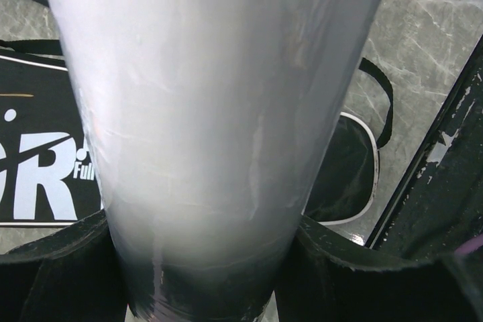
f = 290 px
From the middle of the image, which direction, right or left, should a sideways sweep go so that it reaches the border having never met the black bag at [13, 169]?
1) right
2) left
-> 1) right
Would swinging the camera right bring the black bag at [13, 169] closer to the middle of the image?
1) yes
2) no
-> 2) no
